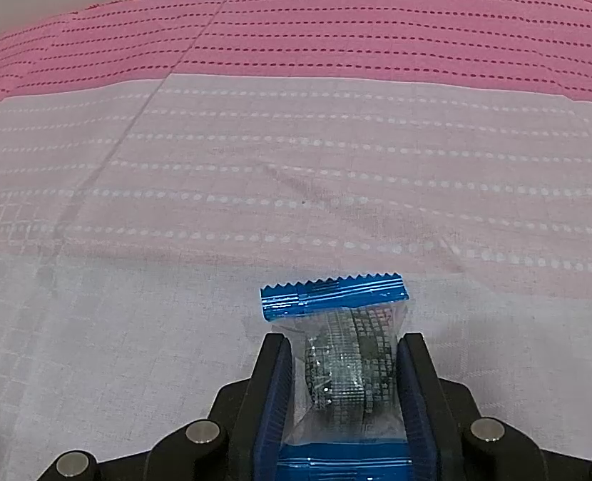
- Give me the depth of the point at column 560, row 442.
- The camera is separated from the point at column 560, row 442 by 9.7 centimetres.
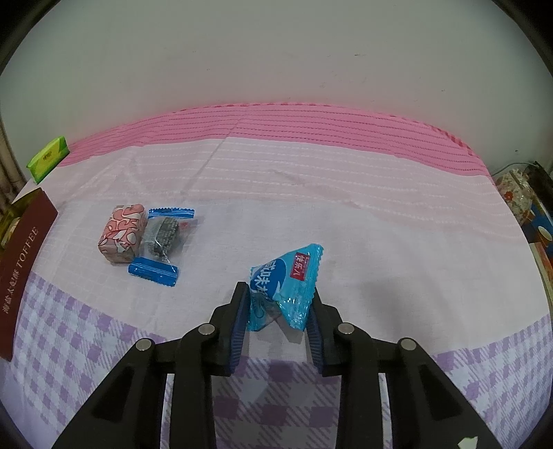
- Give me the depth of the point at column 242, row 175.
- The camera is separated from the point at column 242, row 175 by 19.9 centimetres.
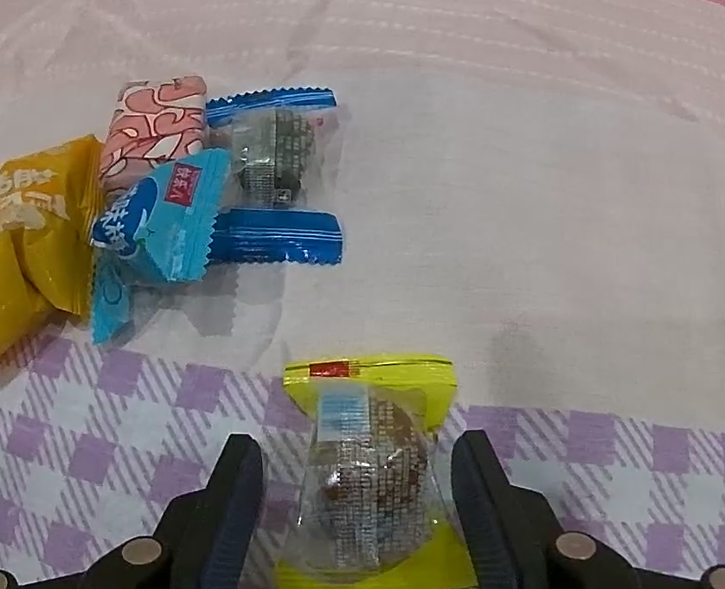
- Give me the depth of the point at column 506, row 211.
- The camera is separated from the point at column 506, row 211 by 15.1 centimetres.
